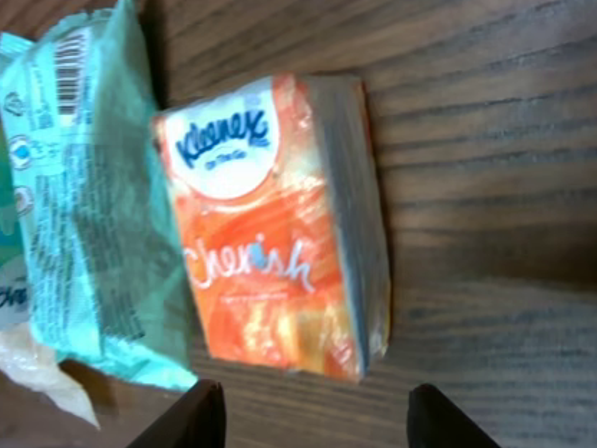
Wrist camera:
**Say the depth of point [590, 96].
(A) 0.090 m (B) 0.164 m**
A

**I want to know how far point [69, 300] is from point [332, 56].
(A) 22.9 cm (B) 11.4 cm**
B

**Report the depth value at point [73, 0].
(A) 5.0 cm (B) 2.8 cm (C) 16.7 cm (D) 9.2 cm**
C

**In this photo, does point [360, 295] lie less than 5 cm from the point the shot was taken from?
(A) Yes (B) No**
B

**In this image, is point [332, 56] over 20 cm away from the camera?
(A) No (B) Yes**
A

